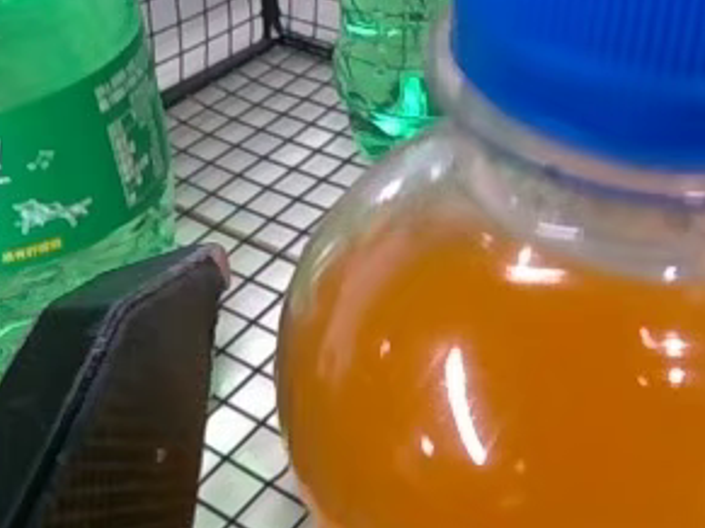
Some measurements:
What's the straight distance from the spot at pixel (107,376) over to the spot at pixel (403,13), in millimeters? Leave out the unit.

226

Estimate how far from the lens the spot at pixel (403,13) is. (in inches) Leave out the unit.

11.0

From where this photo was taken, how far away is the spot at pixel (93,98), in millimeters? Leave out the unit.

167

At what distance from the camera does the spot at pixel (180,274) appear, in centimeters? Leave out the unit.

8.9

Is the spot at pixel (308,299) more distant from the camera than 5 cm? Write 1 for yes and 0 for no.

1

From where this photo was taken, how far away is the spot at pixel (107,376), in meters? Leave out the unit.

0.071

